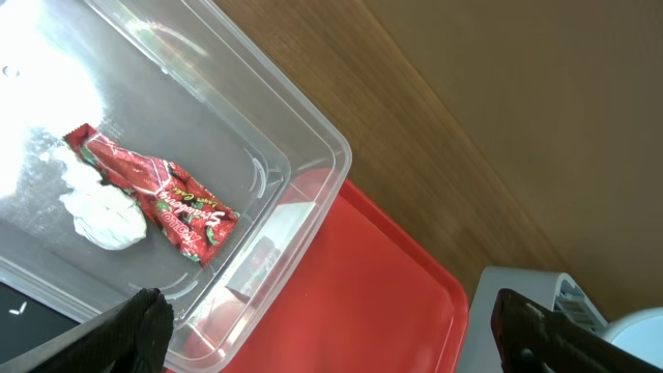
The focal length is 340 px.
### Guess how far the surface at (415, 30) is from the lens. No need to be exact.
18 inches

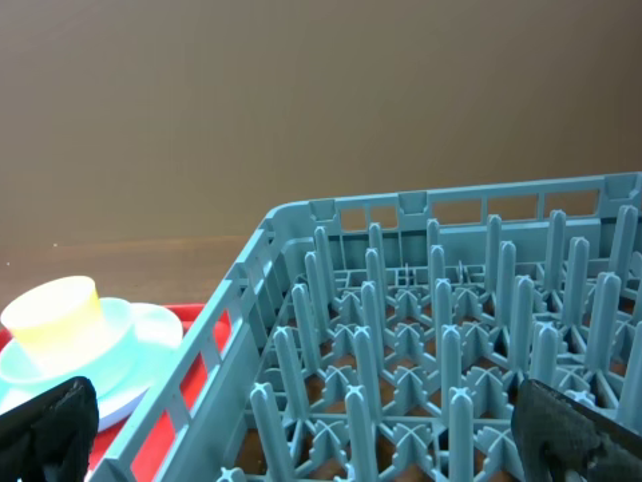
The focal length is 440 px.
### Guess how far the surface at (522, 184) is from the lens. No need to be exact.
17 inches

